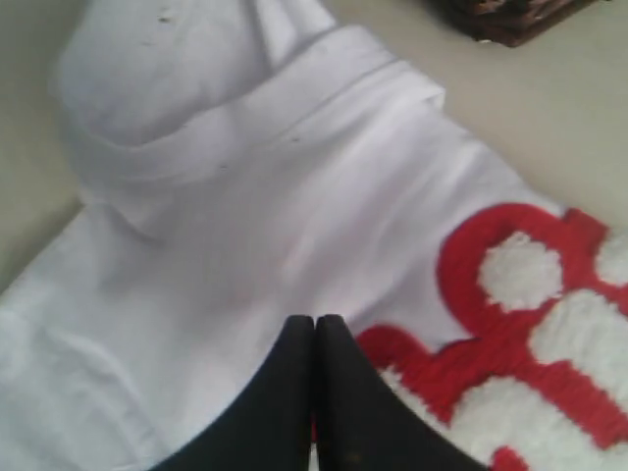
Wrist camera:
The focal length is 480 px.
Between point [463, 343] and point [98, 235], which is further from where the shot was taken?

Point [98, 235]

how far past point [301, 376] is point [142, 267], depth-wise
Round it.

5 inches

Depth estimate for point [350, 97], please. Round it.

8 inches

